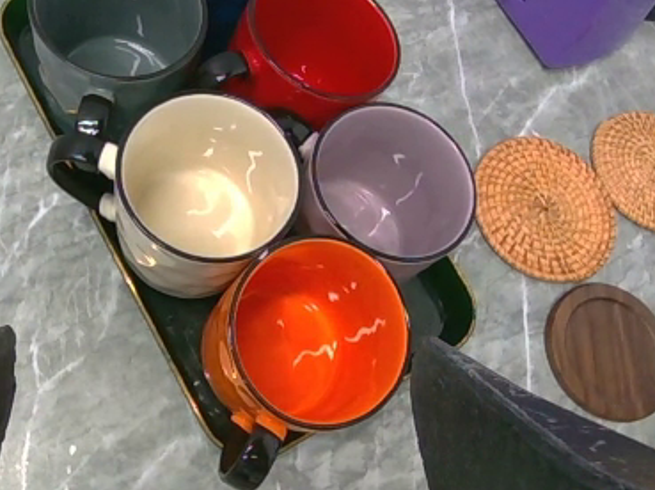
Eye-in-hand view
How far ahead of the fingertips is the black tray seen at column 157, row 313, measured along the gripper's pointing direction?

5.7 inches

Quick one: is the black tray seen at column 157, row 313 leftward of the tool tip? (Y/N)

Y

